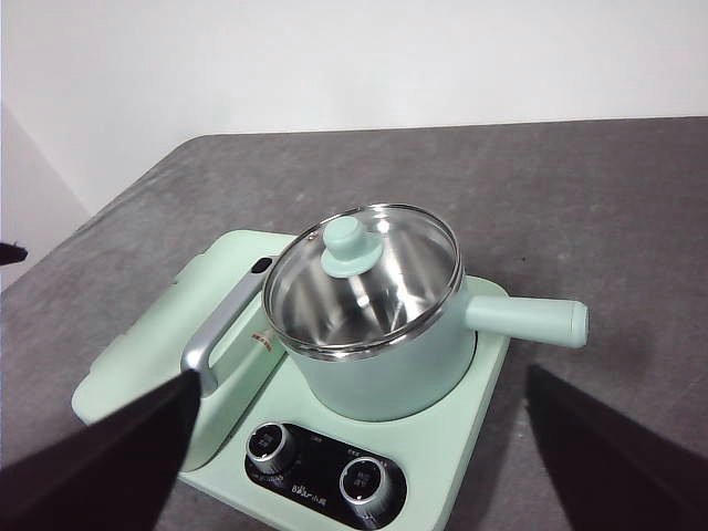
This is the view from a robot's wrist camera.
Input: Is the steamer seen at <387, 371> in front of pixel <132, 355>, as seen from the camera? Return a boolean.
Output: True
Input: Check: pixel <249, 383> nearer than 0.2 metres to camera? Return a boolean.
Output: False
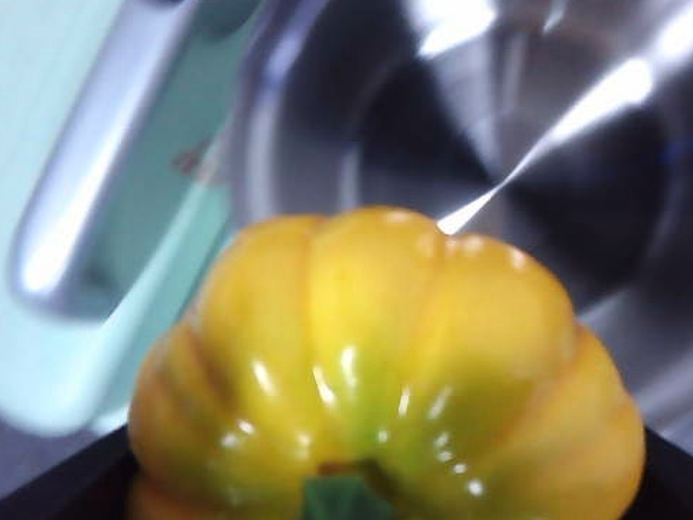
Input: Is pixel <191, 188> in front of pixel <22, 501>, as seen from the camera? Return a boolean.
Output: False
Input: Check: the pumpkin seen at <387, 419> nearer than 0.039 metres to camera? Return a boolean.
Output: False
